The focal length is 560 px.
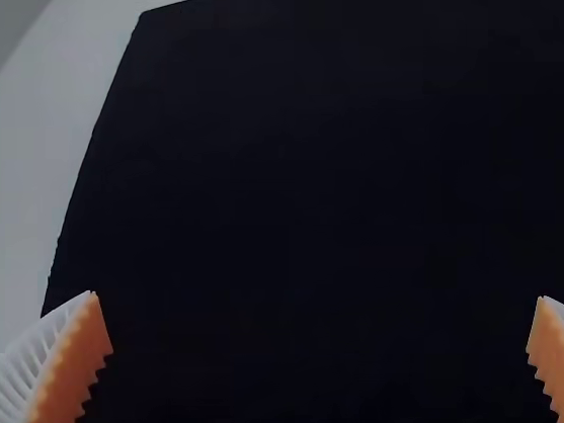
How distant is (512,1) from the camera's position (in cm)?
50.7

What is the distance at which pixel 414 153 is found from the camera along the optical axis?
1.264 ft

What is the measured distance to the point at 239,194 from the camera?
0.40m

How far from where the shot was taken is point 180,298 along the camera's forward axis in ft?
1.13

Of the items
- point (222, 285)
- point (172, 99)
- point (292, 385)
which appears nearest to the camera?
point (292, 385)

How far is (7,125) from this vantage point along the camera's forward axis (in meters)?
0.56

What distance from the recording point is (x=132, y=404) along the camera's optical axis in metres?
0.30

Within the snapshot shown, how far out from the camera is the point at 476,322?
289mm

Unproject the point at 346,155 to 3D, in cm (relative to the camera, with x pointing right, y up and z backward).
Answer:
(4.6, 4.0, -39.8)

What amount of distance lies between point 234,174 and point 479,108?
193 mm

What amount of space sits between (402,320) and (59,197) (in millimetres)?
305

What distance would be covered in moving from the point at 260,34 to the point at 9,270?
0.34 m

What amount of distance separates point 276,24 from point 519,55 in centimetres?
24.8

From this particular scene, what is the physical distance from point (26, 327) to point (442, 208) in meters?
0.30

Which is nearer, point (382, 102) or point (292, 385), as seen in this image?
point (292, 385)

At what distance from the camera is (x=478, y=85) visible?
42.2 cm

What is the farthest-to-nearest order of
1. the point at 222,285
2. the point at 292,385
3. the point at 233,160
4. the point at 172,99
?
the point at 172,99
the point at 233,160
the point at 222,285
the point at 292,385

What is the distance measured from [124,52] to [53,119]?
0.397 ft

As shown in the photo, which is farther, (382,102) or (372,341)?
(382,102)

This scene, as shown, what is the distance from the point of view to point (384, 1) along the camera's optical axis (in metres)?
0.54

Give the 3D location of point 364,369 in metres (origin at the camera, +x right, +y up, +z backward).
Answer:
(0.043, -0.085, -0.287)

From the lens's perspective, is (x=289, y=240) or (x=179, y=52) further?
(x=179, y=52)

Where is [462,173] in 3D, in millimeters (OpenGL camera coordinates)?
(122, 26, -363)
